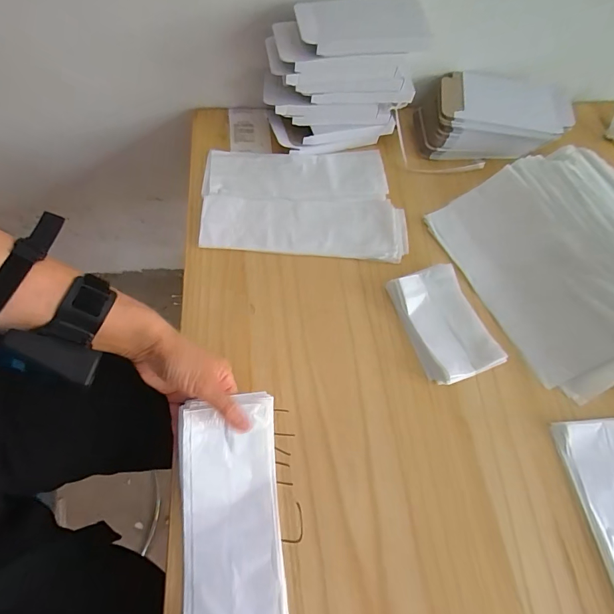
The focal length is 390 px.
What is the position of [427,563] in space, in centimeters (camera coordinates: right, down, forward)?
(10.4, 22.4, 37.1)

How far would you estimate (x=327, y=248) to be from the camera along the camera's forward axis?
0.492 meters

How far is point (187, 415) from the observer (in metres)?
0.364

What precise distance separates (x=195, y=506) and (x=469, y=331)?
0.334m

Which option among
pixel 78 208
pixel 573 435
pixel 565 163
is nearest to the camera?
pixel 573 435

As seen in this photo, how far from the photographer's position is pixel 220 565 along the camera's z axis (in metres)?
0.349

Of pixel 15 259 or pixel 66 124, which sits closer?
pixel 15 259

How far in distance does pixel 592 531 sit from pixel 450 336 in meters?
0.208

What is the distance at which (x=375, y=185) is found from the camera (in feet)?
1.743

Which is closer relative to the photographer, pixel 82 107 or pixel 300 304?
pixel 300 304

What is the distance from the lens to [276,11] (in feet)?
1.452

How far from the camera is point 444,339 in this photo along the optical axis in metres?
0.450

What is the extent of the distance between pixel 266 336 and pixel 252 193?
20.1 cm

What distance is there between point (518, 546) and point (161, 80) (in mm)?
702

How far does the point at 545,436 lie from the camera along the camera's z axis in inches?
16.81

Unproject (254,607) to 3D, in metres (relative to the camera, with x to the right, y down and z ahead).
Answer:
(-0.045, 0.245, 0.337)

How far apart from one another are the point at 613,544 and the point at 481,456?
0.407 ft

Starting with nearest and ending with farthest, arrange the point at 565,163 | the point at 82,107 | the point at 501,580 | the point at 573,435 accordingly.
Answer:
the point at 501,580 < the point at 573,435 < the point at 565,163 < the point at 82,107

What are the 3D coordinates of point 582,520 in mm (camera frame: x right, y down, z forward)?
(253, 195, 398)

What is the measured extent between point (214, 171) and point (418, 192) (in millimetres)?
297

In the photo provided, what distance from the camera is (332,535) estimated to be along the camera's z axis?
37.5 centimetres

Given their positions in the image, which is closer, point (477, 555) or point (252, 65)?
point (477, 555)

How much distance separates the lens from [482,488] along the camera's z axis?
40.0cm
